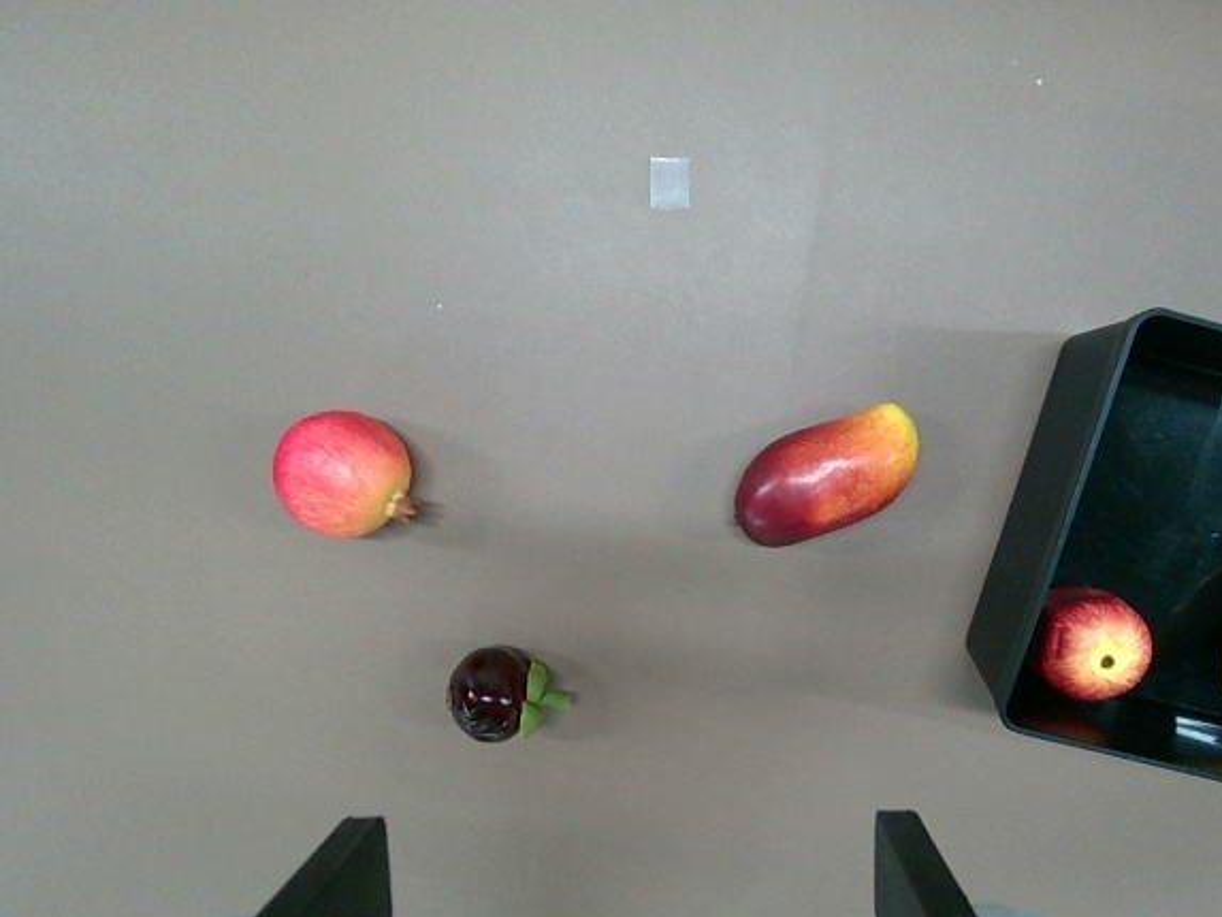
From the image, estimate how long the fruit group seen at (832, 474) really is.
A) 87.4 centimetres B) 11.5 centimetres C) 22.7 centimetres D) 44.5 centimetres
B
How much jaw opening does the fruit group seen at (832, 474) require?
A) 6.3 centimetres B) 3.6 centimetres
A
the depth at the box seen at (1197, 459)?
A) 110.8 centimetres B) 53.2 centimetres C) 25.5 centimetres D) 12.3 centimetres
B
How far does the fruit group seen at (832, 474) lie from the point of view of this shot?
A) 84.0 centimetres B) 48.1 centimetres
B
